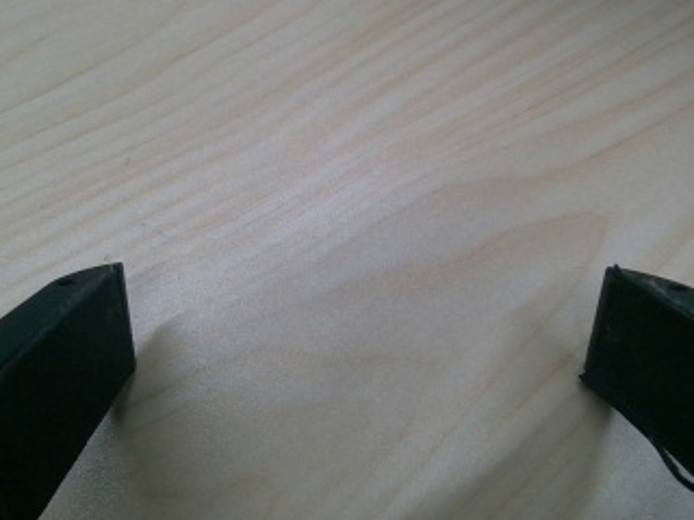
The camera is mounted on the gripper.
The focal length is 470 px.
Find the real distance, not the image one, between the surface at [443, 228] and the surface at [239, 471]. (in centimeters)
As the crow flies, the surface at [443, 228] to the surface at [239, 471] is 6.9 centimeters.

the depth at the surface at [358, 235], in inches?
In camera coordinates, the surface at [358, 235] has a depth of 4.4 inches.

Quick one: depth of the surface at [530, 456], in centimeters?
The surface at [530, 456] lies at roughly 9.2 centimeters from the camera.

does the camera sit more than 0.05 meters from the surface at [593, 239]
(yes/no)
Yes.

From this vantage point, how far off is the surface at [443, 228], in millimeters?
The distance between the lens and the surface at [443, 228] is 114 millimeters.

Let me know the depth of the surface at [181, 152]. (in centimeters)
From where the picture was taken, the surface at [181, 152] is about 12.1 centimeters away.

